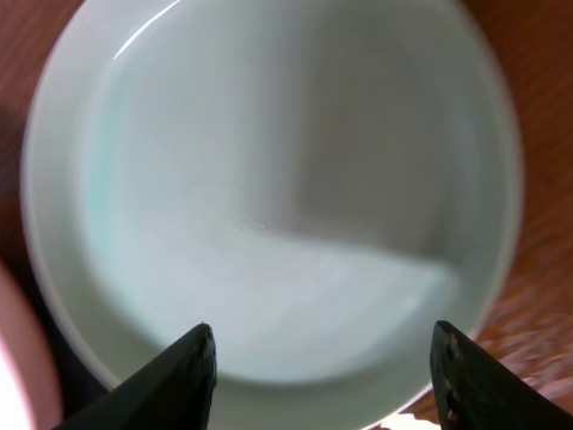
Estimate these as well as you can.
Operator: Depth of pixel (380, 35) from the viewer?
Robot: Its depth is about 5.3 inches.
Operator: Depth estimate for pixel (561, 332), please.
Robot: Close to 4.7 inches.
Operator: I'm wondering how far pixel (266, 131) is from pixel (431, 217).
Robot: About 2.8 inches, straight-line.
Operator: Quick sanity check: pixel (266, 131) more than 8 inches out from the camera? True or false?
Robot: false
Operator: how far is it pixel (380, 35) to pixel (41, 166)
Robot: I get 5.9 inches.
Operator: Estimate the real-world distance between pixel (463, 380) and pixel (109, 141).
Robot: 6.8 inches or so.
Operator: Which sits closer to the camera, pixel (431, 217) or pixel (463, 380), in this frame?
Robot: The closer one is pixel (463, 380).
Operator: Estimate how far from the lens pixel (109, 141) is.
Robot: 7.2 inches or so.
